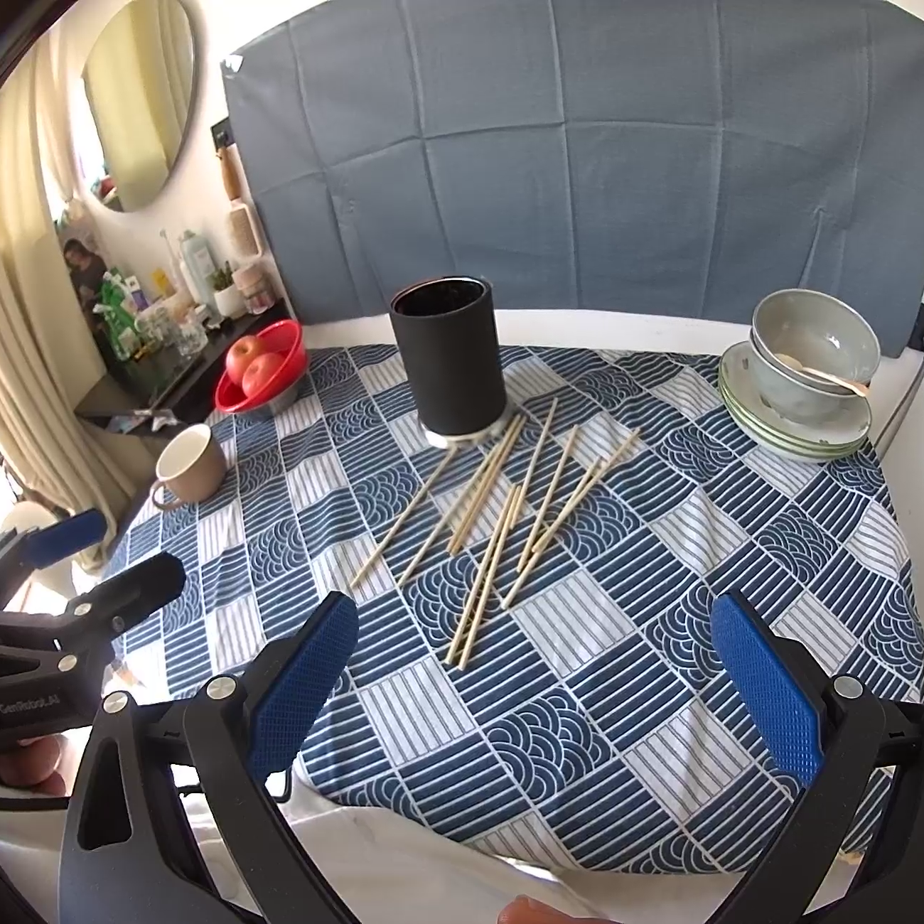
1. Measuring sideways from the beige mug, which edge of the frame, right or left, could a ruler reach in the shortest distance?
Left.
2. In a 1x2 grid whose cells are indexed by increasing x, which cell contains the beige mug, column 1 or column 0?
Column 0.
